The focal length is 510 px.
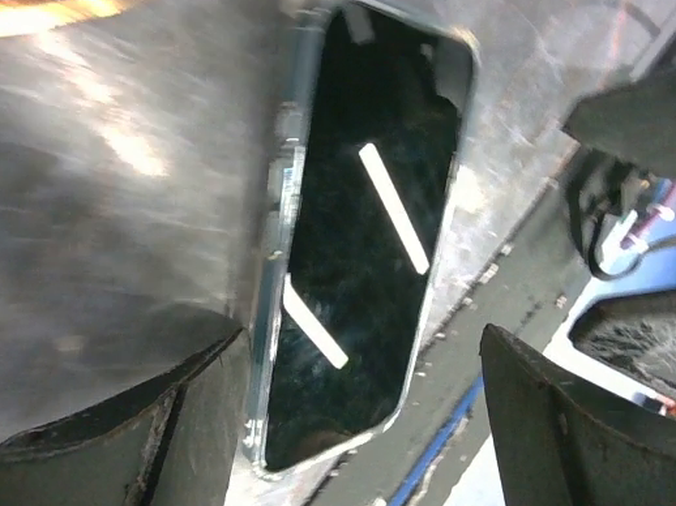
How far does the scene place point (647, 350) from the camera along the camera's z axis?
0.094 meters

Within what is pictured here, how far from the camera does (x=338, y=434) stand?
0.611 ft

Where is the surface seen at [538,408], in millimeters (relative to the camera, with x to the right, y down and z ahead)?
(38, 30, 95)

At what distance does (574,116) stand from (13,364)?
0.168 metres

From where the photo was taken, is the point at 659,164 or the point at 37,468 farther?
the point at 659,164

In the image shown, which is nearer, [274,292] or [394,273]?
[274,292]

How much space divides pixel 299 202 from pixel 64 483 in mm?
91

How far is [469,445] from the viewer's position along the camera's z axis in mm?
285

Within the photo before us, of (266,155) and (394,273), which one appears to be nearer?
(266,155)

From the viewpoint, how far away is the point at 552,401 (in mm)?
88

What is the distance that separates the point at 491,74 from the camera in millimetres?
198

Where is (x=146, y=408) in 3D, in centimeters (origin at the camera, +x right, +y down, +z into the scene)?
(-3.3, 2.7, 8.8)

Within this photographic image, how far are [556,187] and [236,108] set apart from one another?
196 mm

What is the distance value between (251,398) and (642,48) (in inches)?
11.58

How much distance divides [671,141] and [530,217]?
10.1cm

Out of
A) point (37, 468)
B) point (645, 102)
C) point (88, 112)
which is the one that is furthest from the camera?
point (645, 102)

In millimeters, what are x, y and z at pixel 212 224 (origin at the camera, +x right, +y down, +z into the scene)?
(-32, -7, 135)

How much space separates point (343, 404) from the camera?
183mm

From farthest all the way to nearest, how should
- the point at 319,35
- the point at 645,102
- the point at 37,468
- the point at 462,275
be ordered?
1. the point at 462,275
2. the point at 645,102
3. the point at 319,35
4. the point at 37,468

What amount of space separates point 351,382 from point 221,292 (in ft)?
0.209

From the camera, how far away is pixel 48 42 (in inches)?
3.94

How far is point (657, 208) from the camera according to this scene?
0.389 metres

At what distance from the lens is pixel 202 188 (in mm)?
130
